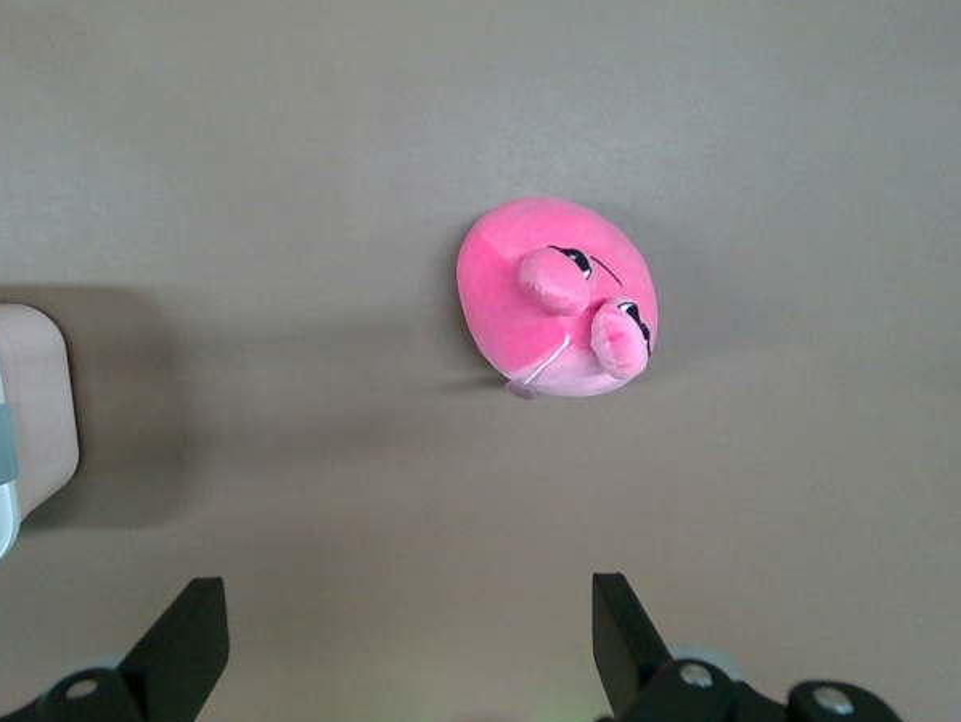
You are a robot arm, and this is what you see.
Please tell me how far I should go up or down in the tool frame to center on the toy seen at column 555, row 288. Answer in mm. Up by 77 mm.
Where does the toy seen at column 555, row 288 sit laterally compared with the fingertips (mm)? Right by 82 mm.
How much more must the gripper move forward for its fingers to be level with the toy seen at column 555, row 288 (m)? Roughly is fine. About 0.25 m.
